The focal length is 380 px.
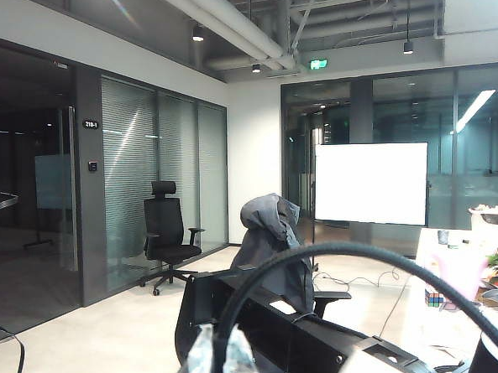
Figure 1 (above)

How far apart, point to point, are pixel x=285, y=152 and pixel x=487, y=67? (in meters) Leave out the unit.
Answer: 2.33
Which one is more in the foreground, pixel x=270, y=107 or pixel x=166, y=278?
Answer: pixel x=166, y=278
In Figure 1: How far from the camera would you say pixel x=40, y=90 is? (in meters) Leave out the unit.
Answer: 3.20
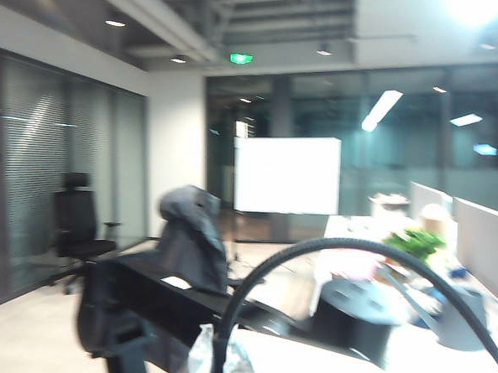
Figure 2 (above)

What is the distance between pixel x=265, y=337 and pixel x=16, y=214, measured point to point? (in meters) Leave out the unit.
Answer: 3.43
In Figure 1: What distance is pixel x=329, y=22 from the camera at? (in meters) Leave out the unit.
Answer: 4.09
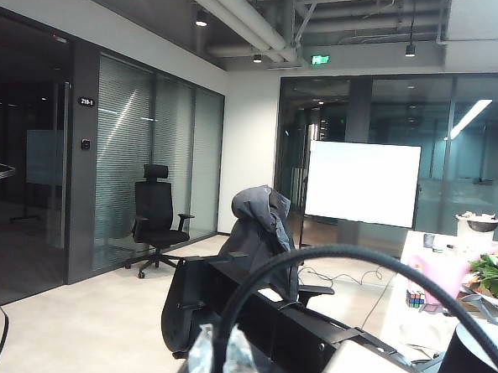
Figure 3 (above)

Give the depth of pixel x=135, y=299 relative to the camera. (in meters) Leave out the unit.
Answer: 2.87
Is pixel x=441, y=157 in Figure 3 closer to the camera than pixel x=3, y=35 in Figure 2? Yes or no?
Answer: no
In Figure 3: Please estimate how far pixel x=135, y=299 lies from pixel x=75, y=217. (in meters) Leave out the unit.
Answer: 0.82
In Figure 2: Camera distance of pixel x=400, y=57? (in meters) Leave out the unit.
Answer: 4.14
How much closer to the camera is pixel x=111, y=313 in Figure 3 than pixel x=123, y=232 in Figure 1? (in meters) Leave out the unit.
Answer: 0.86
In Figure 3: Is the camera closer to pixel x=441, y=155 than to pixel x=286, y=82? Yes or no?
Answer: yes
